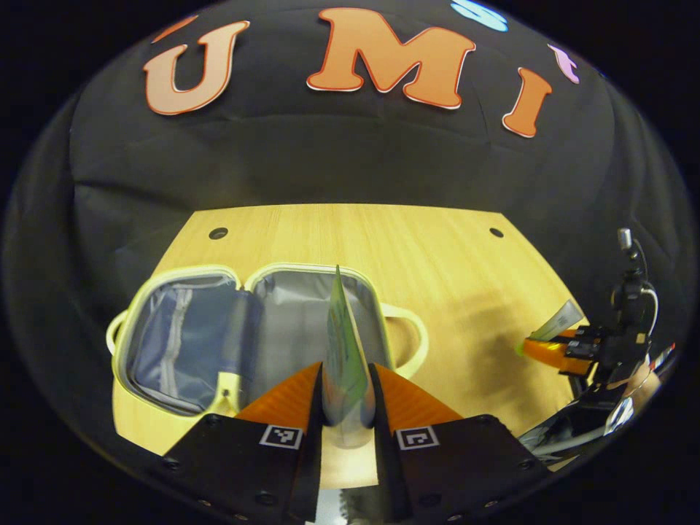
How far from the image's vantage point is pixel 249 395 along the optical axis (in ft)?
0.803

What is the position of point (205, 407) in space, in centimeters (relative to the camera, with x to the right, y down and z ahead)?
(-20.7, 23.4, 22.3)

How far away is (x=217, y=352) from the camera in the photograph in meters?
0.282

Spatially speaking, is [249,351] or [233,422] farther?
[249,351]

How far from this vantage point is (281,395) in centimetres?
9.7

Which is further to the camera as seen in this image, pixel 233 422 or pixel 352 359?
pixel 352 359

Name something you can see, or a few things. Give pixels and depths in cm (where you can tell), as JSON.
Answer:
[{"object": "flat green-and-white skin care tube", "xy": [343, 350]}, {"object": "small pale-yellow suitcase", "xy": [261, 328], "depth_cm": 35.4}]

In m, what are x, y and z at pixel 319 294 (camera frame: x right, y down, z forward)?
(-0.058, 0.069, 0.430)

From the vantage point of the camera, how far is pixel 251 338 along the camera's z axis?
1.041ft

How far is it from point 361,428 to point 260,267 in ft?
1.512

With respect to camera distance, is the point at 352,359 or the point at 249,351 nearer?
the point at 352,359

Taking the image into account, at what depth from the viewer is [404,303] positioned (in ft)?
1.417

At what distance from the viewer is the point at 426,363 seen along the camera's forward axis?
33.7 centimetres

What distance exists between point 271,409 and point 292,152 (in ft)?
1.942

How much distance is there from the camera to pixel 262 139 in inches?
18.39

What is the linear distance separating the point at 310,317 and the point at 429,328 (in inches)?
8.43

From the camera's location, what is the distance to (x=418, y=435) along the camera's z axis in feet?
0.193

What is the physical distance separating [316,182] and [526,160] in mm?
722
